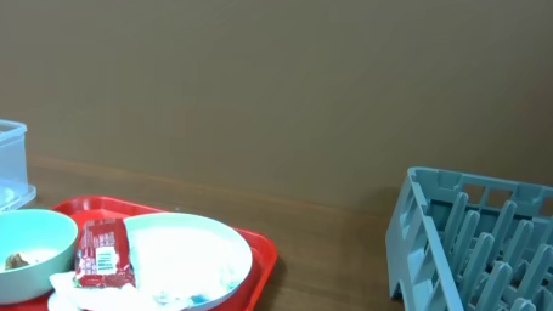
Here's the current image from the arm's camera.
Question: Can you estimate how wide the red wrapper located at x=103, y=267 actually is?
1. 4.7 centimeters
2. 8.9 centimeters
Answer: 1. 4.7 centimeters

